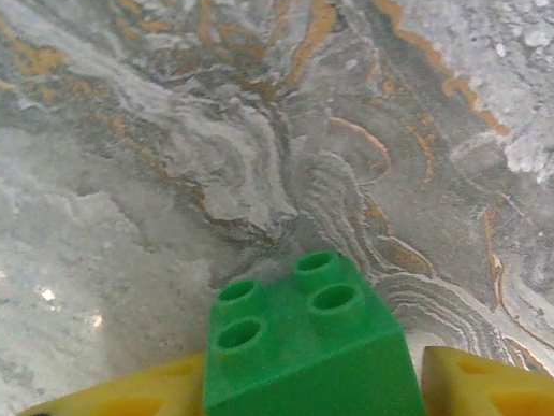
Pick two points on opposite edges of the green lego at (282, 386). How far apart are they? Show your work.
Real size ≈ 3.2 cm
Opposite edges: (204, 408), (407, 352)
Size in the image = sqrt((407 - 204)^2 + (408 - 352)^2) = 211 px
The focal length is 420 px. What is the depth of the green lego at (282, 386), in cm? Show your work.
Distance = focal length * real size / size in the image = 420 * 3.2 / 211 = 6.4 cm
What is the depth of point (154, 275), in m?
0.085
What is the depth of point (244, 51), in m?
0.078
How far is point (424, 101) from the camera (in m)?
0.088
